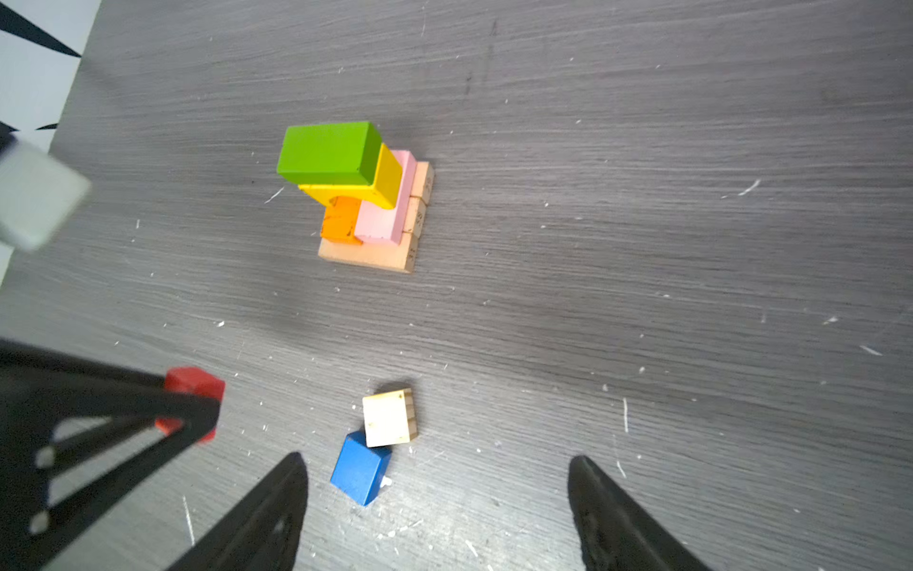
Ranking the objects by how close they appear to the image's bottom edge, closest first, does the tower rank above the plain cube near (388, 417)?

No

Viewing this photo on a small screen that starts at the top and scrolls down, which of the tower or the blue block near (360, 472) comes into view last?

The blue block

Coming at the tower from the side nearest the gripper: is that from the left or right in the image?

Right

